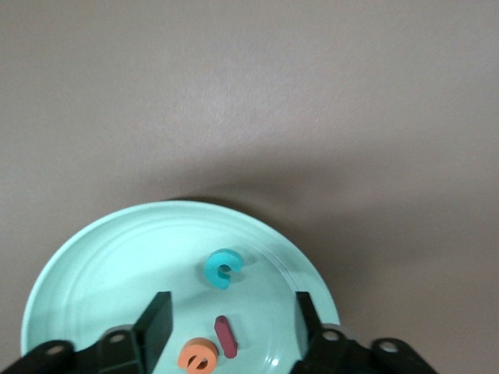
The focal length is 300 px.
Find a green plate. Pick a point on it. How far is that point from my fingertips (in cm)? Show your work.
Where the fingertips would meet: pixel (232, 304), depth ~ 16.4 cm
Green plate: pixel (144, 249), depth ~ 19.5 cm
Forward = object depth - fingertip depth = 19.5 - 16.4 = 3.1 cm
Right of the fingertips ~ -5.9 cm
Down from the fingertips ~ -2.4 cm
Distance = sqrt(forward**2 + right**2 + down**2) = sqrt(3.1**2 + (-5.9)**2 + (-2.4)**2) = 7.1 cm
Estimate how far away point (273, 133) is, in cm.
19.2
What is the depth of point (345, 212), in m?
0.200
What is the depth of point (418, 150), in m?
0.195
